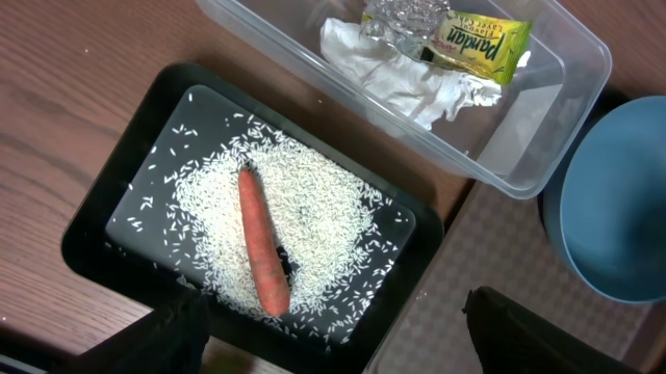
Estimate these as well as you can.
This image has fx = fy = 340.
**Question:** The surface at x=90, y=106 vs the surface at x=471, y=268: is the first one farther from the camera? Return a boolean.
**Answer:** False

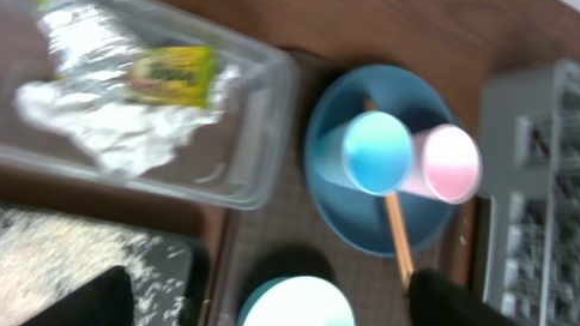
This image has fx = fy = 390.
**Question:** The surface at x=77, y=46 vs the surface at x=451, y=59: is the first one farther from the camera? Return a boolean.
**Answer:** False

